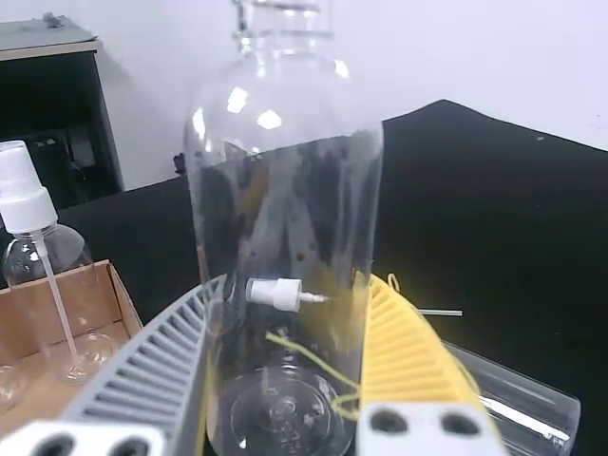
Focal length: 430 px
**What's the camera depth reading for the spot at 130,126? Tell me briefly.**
Roughly 166.3 centimeters.

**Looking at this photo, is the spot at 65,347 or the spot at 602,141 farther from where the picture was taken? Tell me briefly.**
I think the spot at 602,141.

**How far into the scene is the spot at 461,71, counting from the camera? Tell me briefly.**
80.2 centimeters or so.

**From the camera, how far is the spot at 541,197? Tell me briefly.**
Maybe 51.9 centimeters.

